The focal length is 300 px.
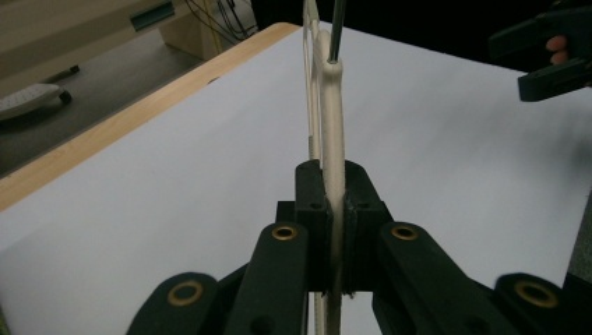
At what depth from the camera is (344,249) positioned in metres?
0.082

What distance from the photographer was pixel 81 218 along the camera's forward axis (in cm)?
33.4

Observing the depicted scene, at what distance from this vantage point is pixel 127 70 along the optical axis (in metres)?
1.801

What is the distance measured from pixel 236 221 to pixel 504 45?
32.5cm

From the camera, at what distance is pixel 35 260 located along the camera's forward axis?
0.303m

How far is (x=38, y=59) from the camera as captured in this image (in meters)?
1.131

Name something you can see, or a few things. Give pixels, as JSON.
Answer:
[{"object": "cream bar", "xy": [334, 126]}]

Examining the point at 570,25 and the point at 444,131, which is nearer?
the point at 570,25

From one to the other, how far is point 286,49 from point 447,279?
1.789 ft

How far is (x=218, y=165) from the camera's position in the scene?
0.370m

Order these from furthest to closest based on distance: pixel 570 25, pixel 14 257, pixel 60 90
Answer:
pixel 60 90 → pixel 14 257 → pixel 570 25

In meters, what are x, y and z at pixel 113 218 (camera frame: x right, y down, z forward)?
(-0.200, 0.056, 0.330)

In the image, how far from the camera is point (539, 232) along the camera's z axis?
0.902 ft

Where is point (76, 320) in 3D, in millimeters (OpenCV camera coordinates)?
(-191, 132, 260)

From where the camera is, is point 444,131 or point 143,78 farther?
point 143,78

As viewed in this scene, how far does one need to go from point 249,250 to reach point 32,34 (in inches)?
52.43

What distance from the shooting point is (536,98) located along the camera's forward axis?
238mm

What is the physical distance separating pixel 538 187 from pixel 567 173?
0.041 m
